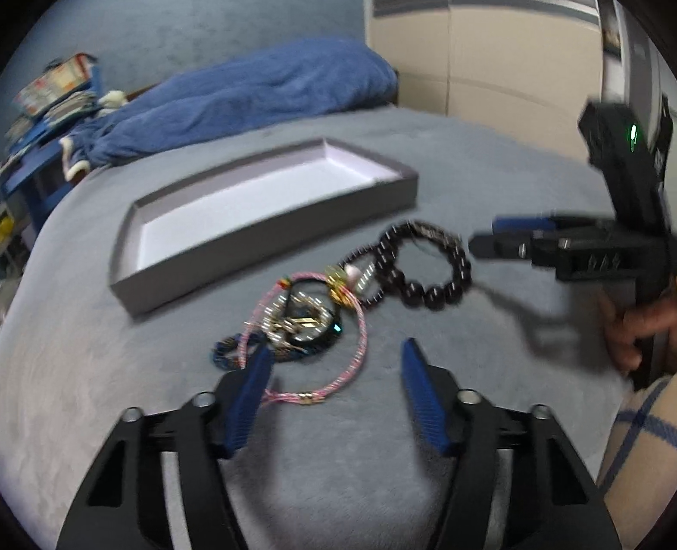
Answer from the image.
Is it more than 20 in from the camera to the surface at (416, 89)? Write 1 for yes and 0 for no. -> 1
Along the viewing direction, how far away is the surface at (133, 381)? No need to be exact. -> I'd estimate 5 in.
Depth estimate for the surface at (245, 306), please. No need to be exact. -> Its depth is about 7 in.
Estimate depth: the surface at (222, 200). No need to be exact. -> About 12 in from the camera.
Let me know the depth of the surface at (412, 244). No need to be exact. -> Looks like 8 in.
